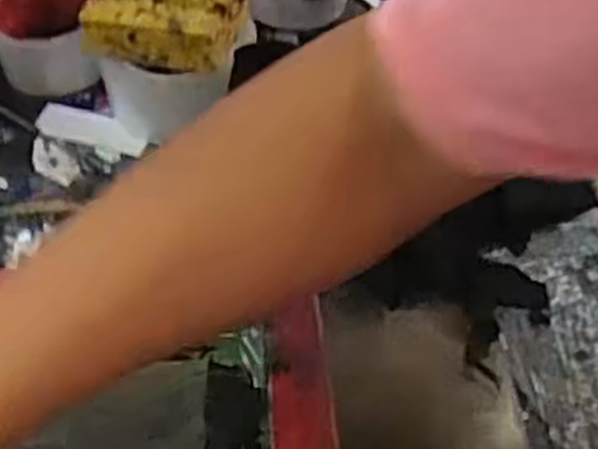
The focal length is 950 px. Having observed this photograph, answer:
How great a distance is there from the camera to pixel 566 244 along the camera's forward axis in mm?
597

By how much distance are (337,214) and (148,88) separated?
11.05 inches

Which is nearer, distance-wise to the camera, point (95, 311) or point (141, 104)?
point (95, 311)

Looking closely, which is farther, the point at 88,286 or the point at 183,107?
the point at 183,107

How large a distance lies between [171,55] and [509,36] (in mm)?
311

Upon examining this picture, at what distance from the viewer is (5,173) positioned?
608mm

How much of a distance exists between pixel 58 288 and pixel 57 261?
1.0cm

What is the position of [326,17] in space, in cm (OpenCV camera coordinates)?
(2.0, -15.7, 72.5)

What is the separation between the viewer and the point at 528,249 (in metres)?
0.59

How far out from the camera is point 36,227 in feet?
1.97

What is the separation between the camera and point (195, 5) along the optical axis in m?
0.60

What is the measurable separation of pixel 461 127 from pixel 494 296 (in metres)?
0.25

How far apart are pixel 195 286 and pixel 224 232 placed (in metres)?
0.02

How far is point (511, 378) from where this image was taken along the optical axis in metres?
0.54

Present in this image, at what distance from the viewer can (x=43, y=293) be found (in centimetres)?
34.2

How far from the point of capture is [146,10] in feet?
1.94

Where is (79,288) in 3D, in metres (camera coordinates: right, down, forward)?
(-0.081, 0.023, 0.345)

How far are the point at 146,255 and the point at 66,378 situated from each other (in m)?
0.05

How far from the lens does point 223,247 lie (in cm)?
35.5

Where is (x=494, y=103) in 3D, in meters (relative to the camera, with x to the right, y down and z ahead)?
(0.067, -0.042, 0.334)
